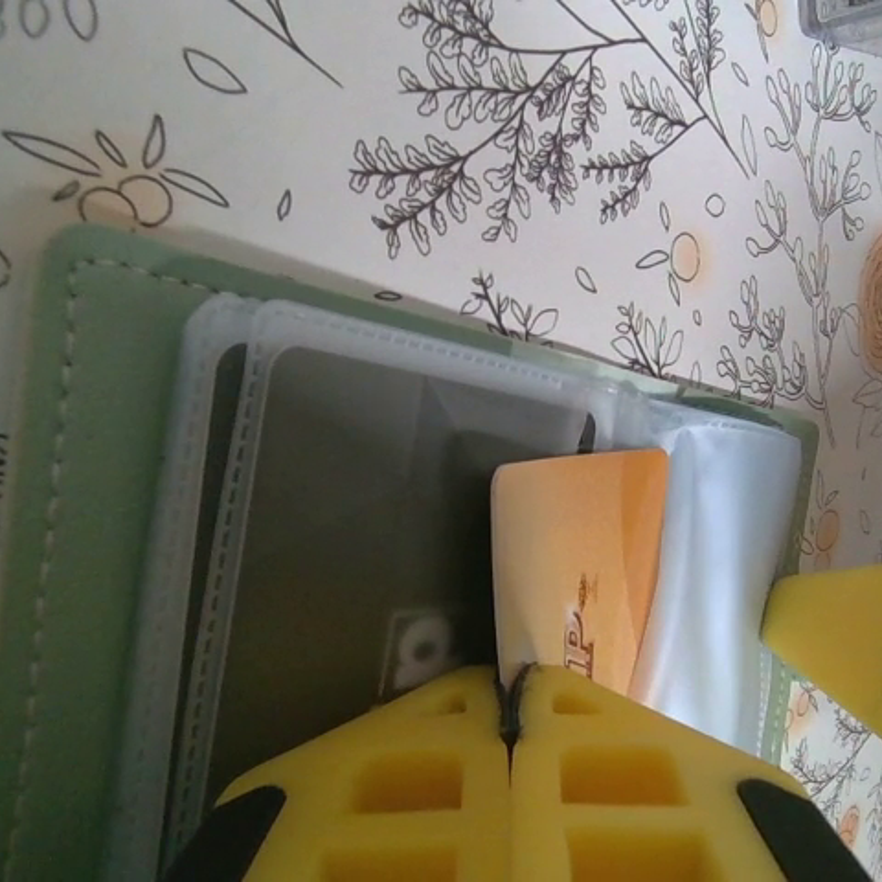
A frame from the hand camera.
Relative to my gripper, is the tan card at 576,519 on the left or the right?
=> Right, as far as I can tell.
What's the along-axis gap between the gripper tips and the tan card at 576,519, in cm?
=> It's 2 centimetres.
